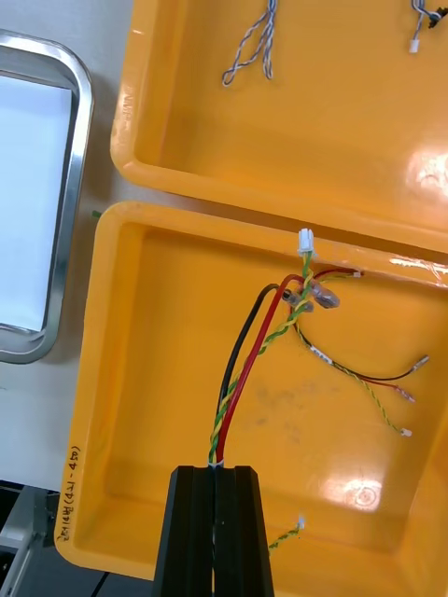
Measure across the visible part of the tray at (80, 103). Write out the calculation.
Physical span ≈ 24.0 cm
Opposite edges: (46, 41), (46, 354)
Span in the image = 354 - 41 = 313 px
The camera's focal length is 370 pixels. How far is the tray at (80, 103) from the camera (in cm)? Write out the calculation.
Distance = focal length * physical span / span in the image = 370 * 24.0 / 313 = 28.4 cm
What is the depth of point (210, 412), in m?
0.348
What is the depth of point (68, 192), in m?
0.288
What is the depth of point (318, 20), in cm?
28.0
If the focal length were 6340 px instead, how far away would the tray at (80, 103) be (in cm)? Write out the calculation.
Distance = focal length * physical span / span in the image = 6340 * 24.0 / 313 = 486.1 cm
